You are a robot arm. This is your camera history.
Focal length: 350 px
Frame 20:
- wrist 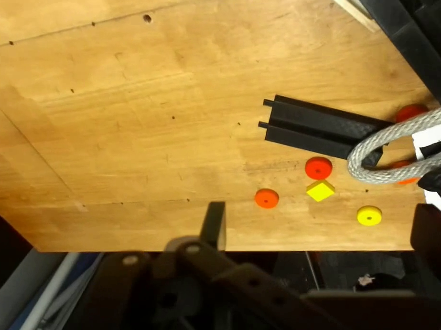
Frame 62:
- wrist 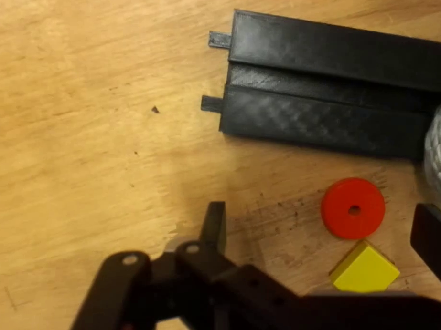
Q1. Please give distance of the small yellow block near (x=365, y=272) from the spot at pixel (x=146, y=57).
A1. Roughly 17.7 centimetres

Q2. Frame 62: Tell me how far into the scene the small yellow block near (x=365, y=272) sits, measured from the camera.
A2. Roughly 20.1 centimetres

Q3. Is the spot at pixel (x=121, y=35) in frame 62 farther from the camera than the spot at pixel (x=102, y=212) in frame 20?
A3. No

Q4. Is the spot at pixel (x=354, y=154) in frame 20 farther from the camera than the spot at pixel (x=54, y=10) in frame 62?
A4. Yes

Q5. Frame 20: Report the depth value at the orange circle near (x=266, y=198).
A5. Roughly 54.3 centimetres

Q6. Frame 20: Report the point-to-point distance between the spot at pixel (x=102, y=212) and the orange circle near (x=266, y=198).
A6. Roughly 34.4 centimetres

